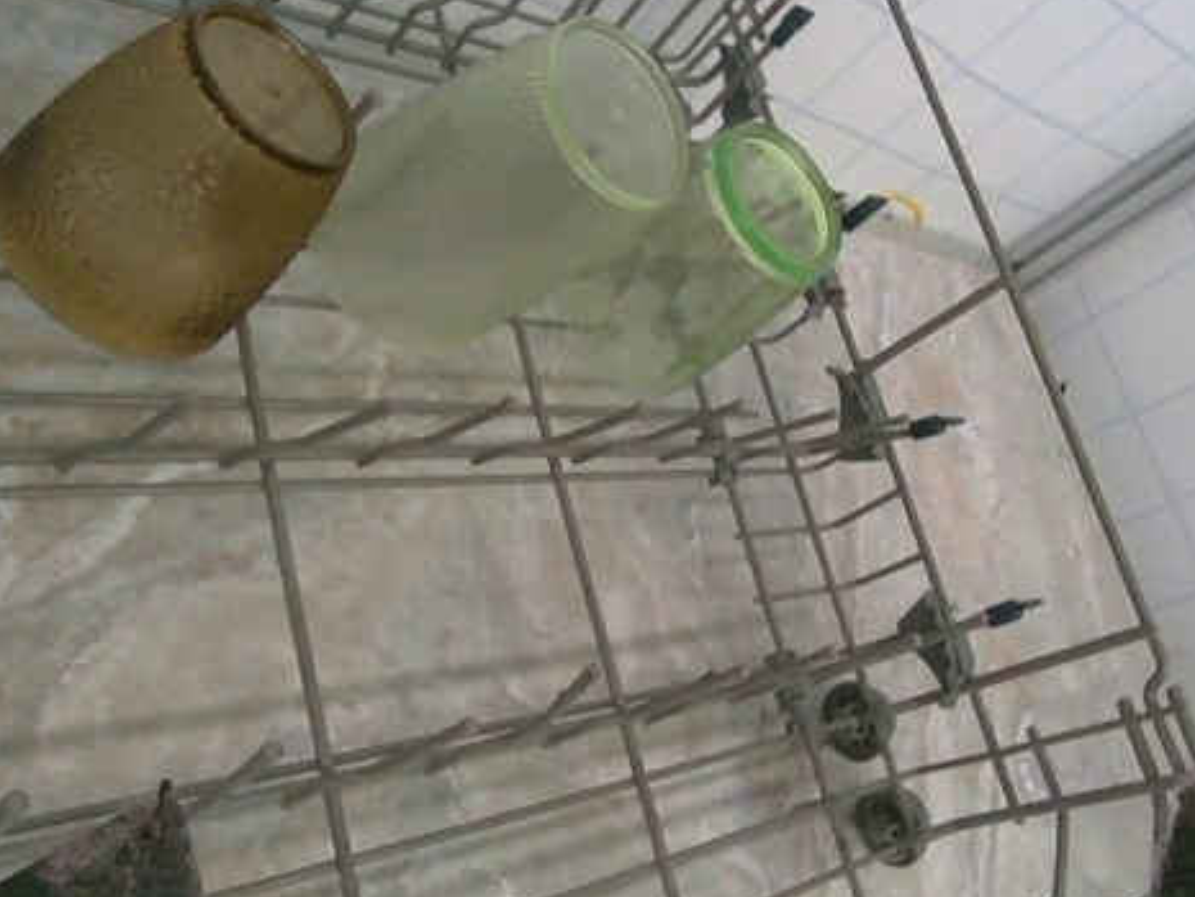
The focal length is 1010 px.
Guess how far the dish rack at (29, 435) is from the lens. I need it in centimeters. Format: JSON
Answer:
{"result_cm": 30.7}
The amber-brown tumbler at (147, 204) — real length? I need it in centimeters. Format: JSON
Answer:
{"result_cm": 9.8}
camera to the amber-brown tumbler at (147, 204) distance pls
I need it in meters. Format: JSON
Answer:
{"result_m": 0.248}
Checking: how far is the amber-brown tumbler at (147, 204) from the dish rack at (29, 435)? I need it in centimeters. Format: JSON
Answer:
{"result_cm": 10.4}
